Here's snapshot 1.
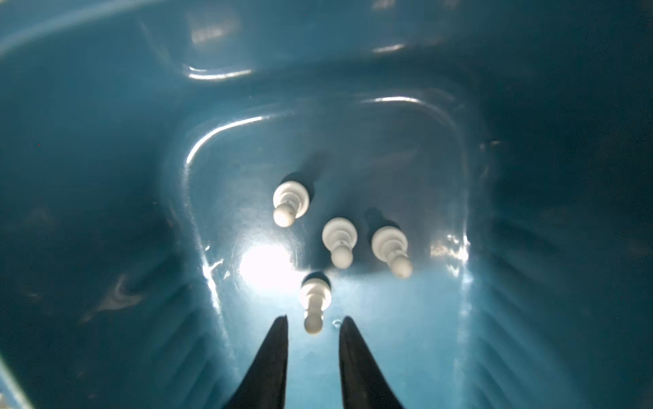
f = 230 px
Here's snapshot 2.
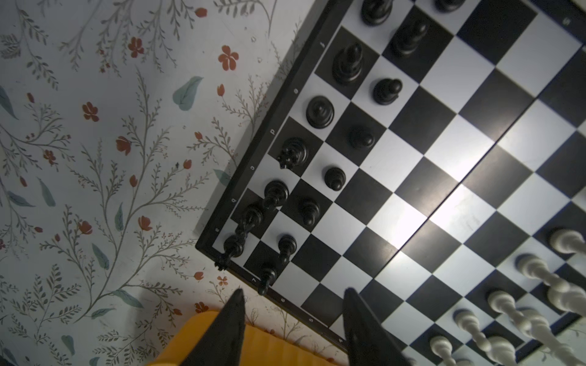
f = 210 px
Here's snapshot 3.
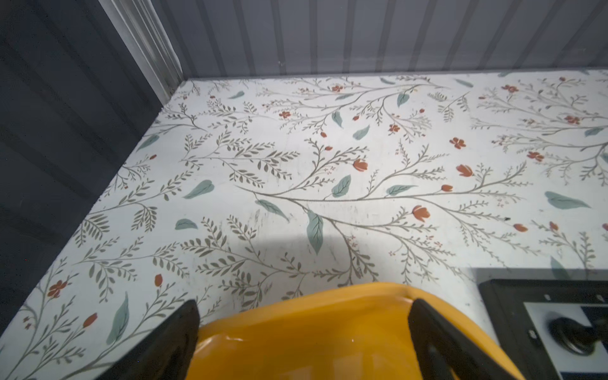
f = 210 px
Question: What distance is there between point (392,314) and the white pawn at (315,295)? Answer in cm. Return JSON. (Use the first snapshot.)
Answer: {"value_cm": 4.3}

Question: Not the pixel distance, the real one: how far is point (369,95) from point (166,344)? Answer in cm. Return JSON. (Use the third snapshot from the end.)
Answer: {"value_cm": 13.1}

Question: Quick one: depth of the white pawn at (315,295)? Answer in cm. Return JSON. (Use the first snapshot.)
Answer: {"value_cm": 11.2}

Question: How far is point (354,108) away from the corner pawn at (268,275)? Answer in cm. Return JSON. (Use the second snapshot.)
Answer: {"value_cm": 14.3}

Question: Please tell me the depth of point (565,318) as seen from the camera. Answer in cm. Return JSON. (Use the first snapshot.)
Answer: {"value_cm": 7.4}

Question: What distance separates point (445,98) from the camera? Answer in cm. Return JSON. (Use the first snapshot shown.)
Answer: {"value_cm": 8.6}

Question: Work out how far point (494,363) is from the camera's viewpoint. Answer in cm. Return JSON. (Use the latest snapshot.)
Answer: {"value_cm": 6.2}

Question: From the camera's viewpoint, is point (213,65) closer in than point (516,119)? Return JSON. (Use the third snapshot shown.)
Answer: {"value": false}

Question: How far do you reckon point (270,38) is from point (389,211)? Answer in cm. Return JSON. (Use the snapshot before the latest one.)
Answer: {"value_cm": 15.4}

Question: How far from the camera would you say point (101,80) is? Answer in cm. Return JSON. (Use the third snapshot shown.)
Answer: {"value_cm": 28.6}

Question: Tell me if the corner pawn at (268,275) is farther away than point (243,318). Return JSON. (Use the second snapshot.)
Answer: {"value": true}

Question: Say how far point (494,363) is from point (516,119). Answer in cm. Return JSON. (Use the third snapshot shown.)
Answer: {"value_cm": 31.1}

